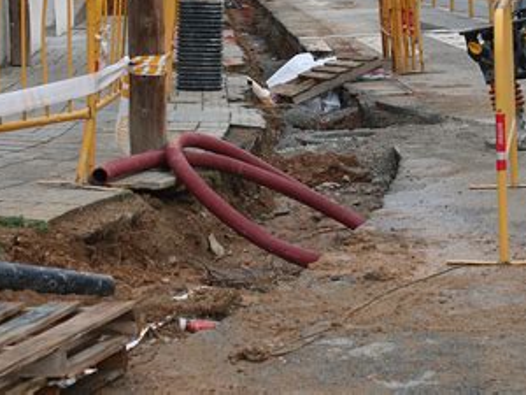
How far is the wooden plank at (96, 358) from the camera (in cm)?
547.9
